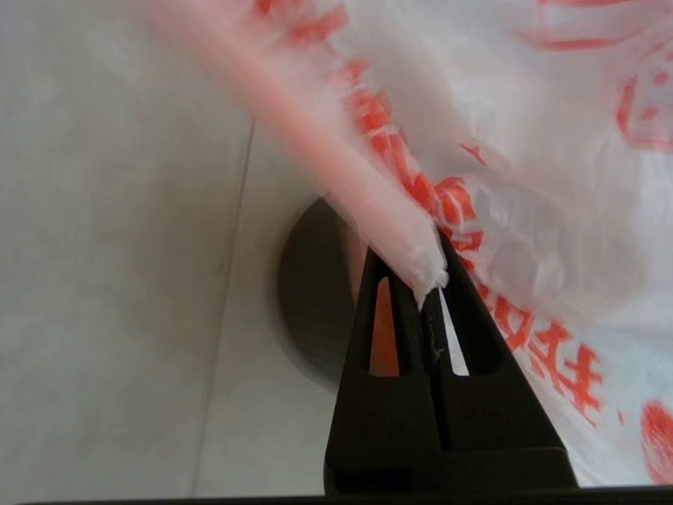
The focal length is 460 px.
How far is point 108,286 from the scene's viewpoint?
35.5 cm

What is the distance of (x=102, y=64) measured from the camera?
367mm

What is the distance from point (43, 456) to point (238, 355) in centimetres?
14.5

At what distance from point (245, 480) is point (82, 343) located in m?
0.165

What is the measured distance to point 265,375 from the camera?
0.391 meters

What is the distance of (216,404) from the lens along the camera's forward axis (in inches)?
14.74

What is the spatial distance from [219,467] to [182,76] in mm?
319

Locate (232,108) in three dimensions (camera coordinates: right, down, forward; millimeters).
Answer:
(-89, -123, 401)

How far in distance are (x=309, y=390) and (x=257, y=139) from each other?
22.5 cm

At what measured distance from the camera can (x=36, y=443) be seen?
1.078 feet

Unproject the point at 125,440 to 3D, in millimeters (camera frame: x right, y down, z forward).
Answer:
(-156, 139, 348)

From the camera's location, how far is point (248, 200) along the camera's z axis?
401 mm

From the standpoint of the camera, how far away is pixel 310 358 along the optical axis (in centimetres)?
40.8

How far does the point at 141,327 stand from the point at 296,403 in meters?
0.140

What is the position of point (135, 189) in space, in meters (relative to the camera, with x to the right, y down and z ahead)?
(-0.156, -0.049, 0.369)

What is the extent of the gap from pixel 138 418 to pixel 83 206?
0.164 meters

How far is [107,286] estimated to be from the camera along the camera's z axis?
0.355m

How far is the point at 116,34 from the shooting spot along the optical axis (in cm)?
37.2
